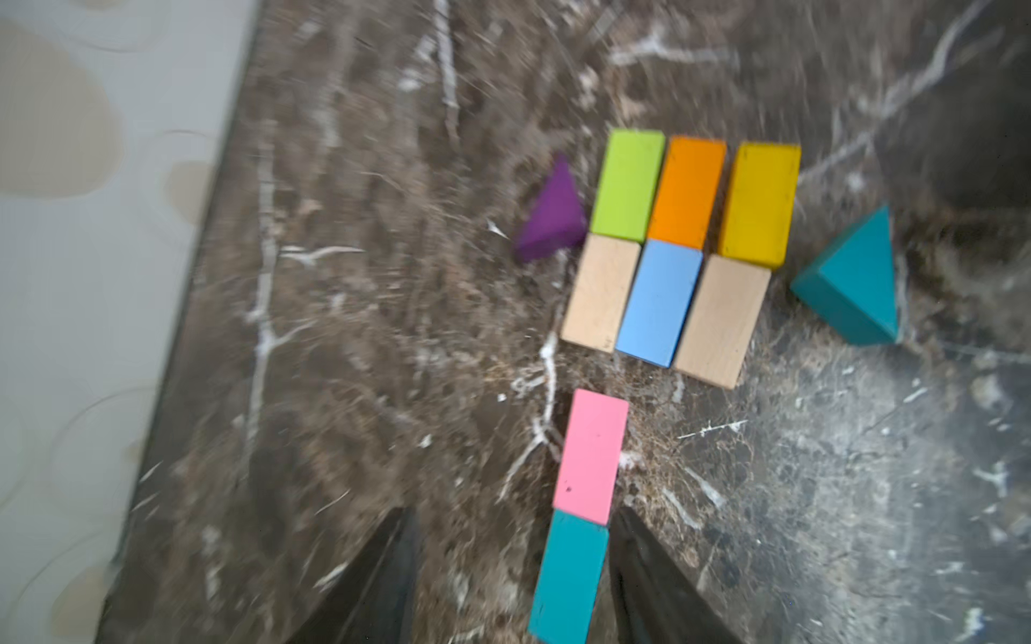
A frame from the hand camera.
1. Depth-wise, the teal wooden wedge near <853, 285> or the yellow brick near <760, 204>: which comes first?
The teal wooden wedge is nearer the lens.
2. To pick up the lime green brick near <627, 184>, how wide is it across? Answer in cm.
Maybe 3.2 centimetres.
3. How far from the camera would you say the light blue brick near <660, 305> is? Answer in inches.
I'd estimate 7.6 inches.
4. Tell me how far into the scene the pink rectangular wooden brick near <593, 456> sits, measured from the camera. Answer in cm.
Approximately 19.1 centimetres.
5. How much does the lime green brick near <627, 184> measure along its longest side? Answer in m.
I make the lime green brick near <627, 184> about 0.062 metres.
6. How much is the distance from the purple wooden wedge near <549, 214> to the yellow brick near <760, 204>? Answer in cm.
11.0 centimetres or so.
